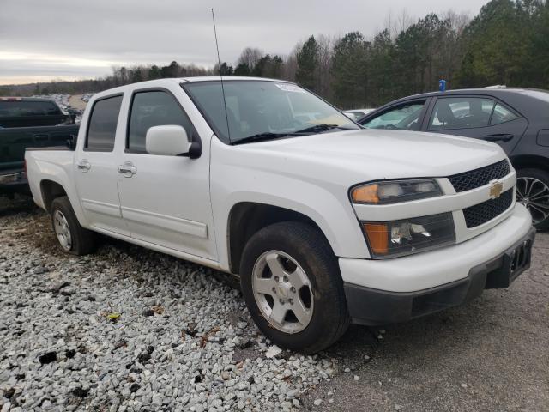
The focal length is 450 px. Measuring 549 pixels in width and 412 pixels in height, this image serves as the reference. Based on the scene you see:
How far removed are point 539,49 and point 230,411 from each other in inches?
1516

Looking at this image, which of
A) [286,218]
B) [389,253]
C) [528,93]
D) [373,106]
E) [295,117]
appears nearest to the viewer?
[389,253]

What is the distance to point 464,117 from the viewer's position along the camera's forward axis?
5074 mm

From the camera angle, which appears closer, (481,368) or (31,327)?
(481,368)

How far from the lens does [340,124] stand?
12.3 feet

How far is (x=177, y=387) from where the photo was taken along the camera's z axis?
255 centimetres

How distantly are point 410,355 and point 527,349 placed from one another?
0.72 metres

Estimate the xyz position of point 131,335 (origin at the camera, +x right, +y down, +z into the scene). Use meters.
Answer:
(-1.01, 0.92, 3.17)

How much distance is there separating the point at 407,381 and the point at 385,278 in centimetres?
70

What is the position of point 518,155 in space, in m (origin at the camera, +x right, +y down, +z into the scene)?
(2.57, -0.53, 4.70)

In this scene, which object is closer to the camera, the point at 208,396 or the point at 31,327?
the point at 208,396

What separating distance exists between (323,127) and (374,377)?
189cm

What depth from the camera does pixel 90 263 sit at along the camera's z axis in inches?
188

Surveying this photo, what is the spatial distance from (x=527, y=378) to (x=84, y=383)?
8.29ft

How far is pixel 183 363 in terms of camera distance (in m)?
2.79

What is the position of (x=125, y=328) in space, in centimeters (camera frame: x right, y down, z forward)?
(-109, 90, 327)

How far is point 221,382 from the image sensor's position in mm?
2582

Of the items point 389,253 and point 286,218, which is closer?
point 389,253

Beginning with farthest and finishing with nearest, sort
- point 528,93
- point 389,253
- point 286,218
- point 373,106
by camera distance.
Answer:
point 373,106 > point 528,93 > point 286,218 > point 389,253

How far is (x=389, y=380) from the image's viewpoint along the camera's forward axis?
8.28ft

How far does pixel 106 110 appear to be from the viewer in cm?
430

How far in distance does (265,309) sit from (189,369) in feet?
1.94

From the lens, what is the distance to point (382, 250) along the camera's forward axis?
90.4 inches
